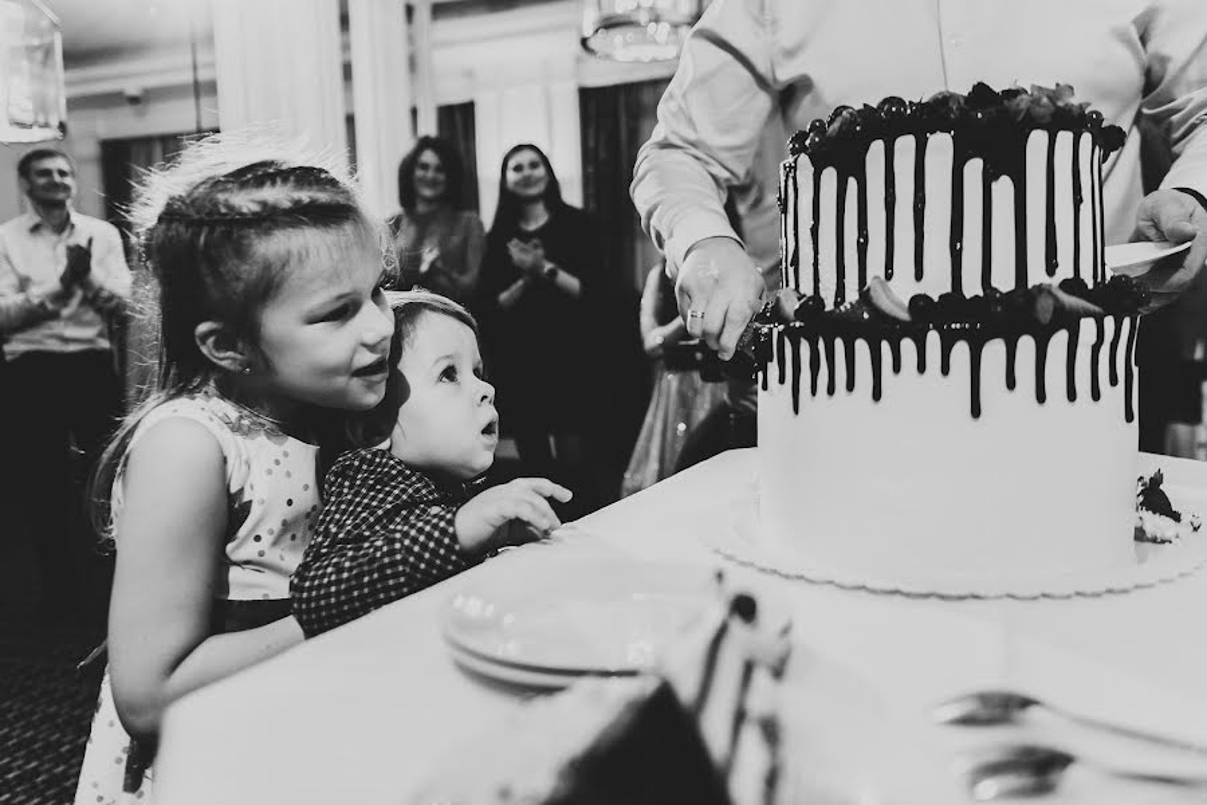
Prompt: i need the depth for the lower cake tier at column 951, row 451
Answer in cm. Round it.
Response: About 95 centimeters.

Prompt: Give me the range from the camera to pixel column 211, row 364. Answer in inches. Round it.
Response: About 43 inches.

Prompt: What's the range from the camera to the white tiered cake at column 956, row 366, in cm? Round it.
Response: About 95 centimeters.

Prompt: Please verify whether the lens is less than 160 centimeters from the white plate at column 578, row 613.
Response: Yes.

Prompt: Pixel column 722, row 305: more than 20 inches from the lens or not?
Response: Yes.

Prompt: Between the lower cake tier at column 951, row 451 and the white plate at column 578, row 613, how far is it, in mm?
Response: About 331 millimeters.

